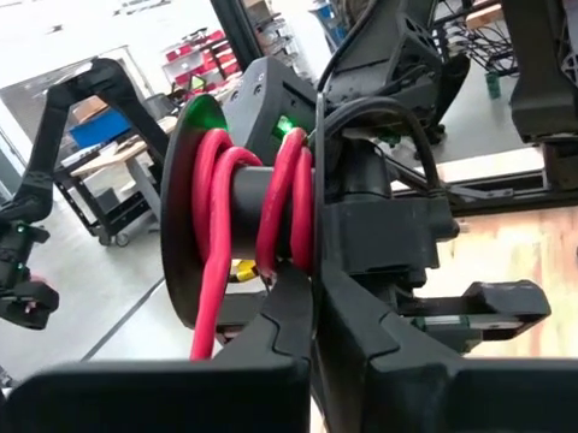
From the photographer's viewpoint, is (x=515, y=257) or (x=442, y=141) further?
(x=442, y=141)

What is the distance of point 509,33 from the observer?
0.42 m

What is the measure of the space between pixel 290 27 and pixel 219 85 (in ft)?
6.66

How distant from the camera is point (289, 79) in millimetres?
232

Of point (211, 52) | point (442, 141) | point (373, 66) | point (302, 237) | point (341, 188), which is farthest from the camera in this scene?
point (211, 52)

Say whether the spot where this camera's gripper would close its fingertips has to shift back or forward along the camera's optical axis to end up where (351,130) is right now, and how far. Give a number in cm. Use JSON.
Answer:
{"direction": "forward", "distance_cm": 13.8}

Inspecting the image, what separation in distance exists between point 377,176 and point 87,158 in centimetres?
345.6

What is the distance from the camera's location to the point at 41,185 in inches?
20.84

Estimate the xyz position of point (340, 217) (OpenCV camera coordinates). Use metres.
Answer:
(0.023, 0.000, 0.180)

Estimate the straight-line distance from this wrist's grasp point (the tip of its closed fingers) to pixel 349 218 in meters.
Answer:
0.07

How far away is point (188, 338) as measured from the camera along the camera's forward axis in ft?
6.33

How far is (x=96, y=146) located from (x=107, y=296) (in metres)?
1.38

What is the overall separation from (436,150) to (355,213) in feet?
8.52

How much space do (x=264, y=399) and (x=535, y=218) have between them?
565 mm

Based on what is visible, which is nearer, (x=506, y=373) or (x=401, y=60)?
(x=506, y=373)

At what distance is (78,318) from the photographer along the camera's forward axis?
2.58 meters

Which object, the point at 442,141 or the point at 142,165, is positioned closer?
the point at 442,141

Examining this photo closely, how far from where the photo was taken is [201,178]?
4.36 inches

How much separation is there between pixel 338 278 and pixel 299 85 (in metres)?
0.17

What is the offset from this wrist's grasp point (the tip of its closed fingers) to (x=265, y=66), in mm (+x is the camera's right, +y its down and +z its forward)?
(-19, -104, 115)

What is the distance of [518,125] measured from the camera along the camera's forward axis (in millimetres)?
467

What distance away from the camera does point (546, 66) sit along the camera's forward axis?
16.46 inches

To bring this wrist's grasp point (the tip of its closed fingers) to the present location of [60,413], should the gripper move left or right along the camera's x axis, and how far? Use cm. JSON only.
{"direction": "left", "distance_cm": 2.6}

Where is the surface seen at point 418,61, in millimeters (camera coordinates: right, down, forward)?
(88, -106, 271)

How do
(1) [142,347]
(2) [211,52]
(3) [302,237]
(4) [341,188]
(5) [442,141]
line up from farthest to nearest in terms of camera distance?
(2) [211,52]
(5) [442,141]
(1) [142,347]
(4) [341,188]
(3) [302,237]

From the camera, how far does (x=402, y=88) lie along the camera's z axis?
255mm

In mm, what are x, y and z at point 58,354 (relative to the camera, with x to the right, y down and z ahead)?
(-1394, 833, 2284)
